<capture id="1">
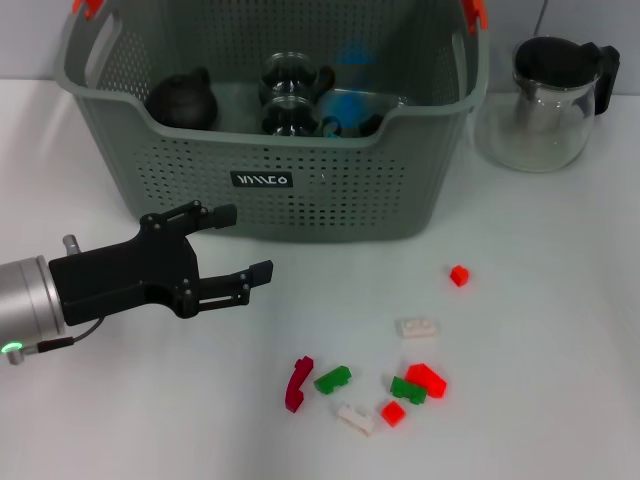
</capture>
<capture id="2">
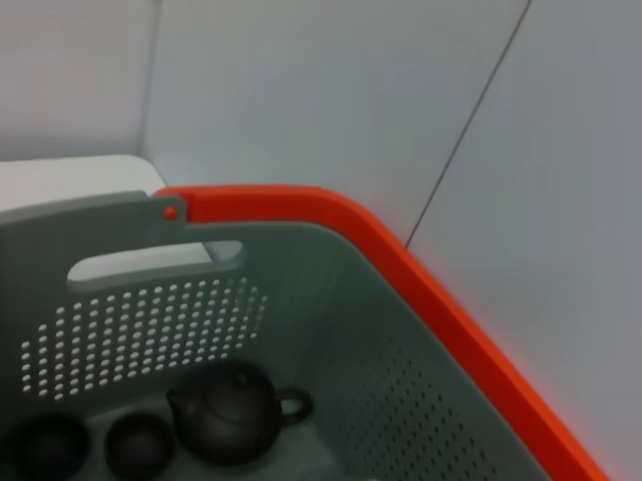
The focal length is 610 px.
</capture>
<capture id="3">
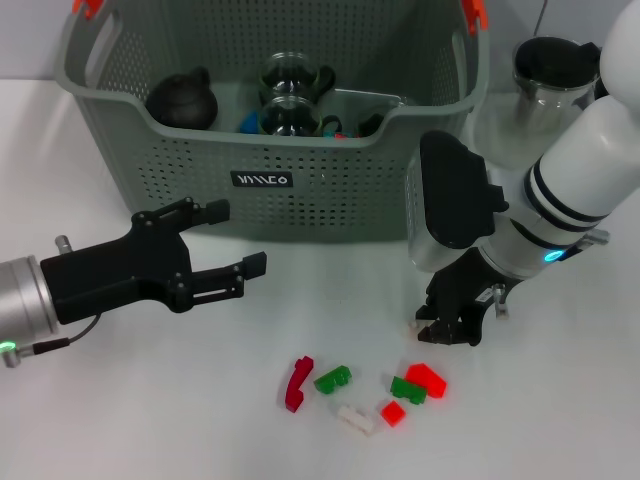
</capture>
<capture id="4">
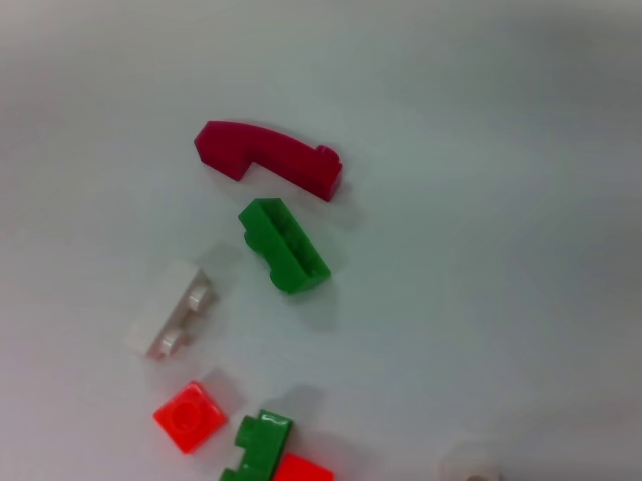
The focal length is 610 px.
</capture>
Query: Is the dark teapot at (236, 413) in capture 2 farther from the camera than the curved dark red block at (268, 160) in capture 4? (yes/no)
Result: Yes
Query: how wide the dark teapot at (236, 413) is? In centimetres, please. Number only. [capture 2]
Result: 7.2
